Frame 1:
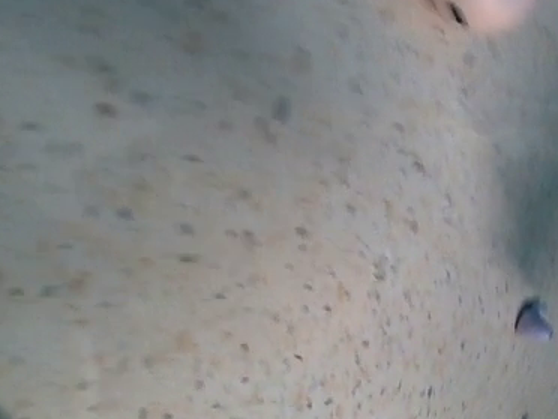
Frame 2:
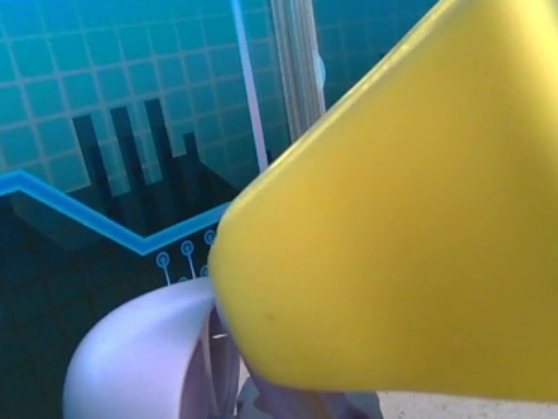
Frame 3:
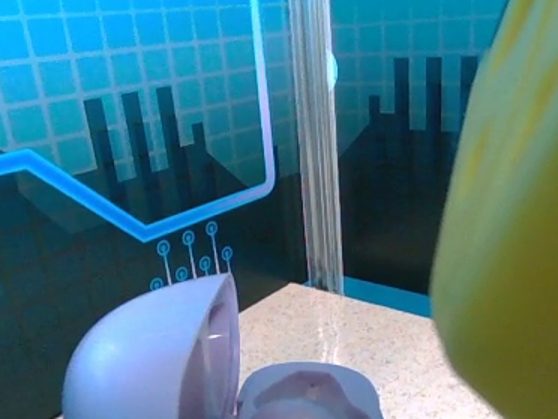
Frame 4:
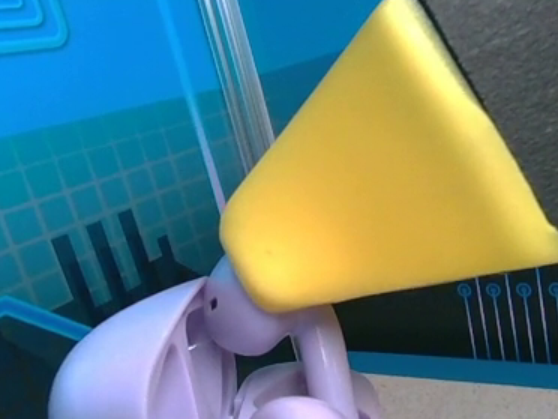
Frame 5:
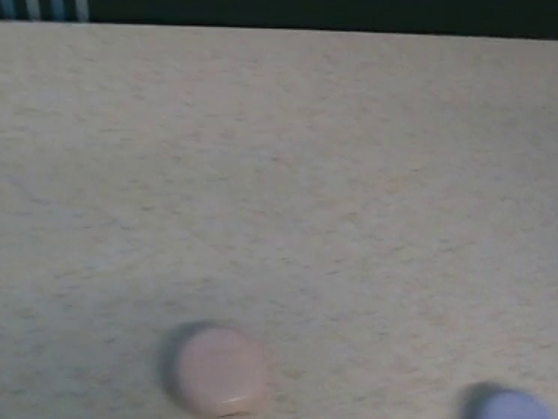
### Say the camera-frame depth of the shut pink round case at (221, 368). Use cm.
about 29.0 centimeters

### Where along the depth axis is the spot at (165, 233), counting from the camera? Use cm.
about 36.7 centimeters

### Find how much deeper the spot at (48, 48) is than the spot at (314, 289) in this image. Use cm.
about 11.1 centimeters

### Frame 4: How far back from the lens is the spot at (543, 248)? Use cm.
about 6.0 centimeters

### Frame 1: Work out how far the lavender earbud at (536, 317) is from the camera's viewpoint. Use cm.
about 26.8 centimeters

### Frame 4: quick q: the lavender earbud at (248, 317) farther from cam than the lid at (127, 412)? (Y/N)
Y

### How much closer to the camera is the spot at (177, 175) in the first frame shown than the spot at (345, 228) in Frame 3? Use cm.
73.0 centimeters

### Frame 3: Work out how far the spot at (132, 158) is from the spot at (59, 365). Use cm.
about 22.3 centimeters

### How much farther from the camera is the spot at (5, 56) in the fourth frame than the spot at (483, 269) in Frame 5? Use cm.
19.3 centimeters

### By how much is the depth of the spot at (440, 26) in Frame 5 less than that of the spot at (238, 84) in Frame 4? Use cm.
20.3 centimeters

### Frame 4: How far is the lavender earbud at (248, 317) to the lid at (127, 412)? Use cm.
about 2.7 centimeters

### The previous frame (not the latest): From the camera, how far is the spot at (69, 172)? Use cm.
about 62.4 centimeters

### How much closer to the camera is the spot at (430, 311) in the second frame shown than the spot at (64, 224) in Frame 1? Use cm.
4.9 centimeters

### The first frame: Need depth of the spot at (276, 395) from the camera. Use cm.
about 14.4 centimeters

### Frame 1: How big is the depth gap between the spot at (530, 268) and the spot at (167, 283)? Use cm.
about 15.8 centimeters

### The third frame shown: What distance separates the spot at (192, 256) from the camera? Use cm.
about 69.7 centimeters

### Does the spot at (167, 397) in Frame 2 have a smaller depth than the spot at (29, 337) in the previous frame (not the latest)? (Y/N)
Y

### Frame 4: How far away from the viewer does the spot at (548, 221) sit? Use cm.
about 6.0 centimeters

